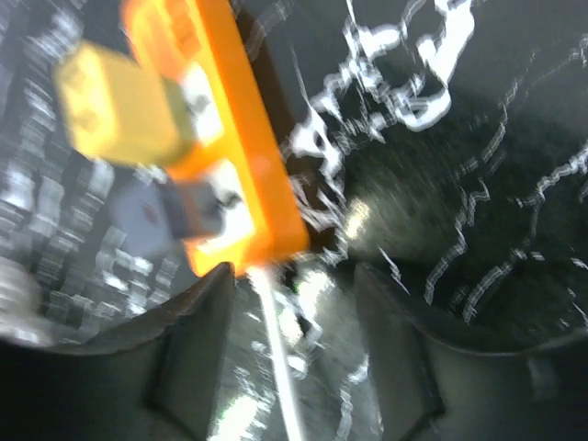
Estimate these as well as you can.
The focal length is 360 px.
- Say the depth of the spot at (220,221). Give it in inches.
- 6.4 in
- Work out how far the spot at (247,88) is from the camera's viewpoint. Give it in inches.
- 7.1 in
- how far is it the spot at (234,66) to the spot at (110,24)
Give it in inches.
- 5.8 in
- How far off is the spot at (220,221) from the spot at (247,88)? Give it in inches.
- 2.7 in
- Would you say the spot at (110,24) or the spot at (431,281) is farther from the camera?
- the spot at (110,24)
